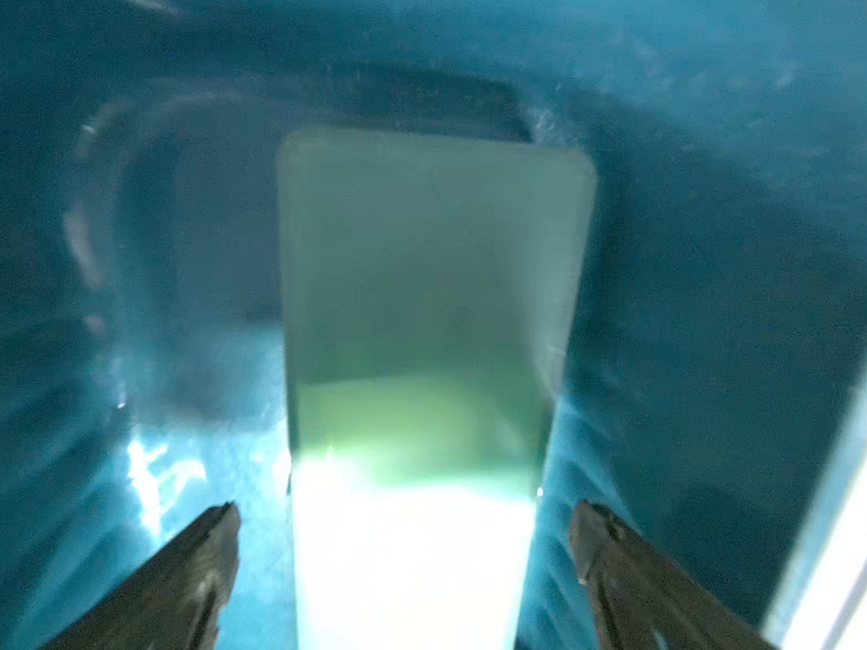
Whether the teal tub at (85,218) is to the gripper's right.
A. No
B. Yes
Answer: A.
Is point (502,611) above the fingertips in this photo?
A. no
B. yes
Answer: A.
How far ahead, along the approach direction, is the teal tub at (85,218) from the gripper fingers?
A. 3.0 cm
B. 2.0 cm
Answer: A.
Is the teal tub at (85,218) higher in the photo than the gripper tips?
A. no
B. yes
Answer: B.
